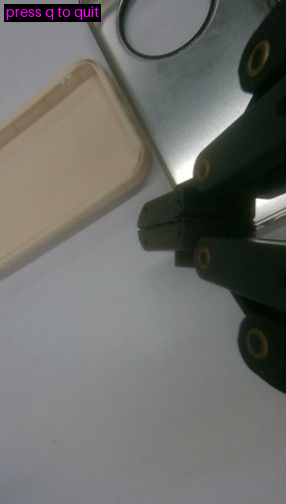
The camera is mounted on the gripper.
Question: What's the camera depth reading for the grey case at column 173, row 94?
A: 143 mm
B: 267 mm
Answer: A

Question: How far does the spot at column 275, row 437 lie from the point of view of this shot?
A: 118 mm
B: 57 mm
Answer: A

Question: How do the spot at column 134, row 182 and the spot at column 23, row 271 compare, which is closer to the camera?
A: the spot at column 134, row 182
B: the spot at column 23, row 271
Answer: A

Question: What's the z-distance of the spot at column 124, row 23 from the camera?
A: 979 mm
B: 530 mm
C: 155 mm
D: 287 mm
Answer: C

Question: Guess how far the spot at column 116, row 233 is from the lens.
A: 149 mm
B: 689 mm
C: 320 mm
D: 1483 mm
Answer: A

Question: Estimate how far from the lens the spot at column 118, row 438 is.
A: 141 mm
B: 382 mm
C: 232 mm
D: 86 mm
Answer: A

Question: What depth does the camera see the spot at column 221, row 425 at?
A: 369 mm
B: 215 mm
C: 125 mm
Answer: C

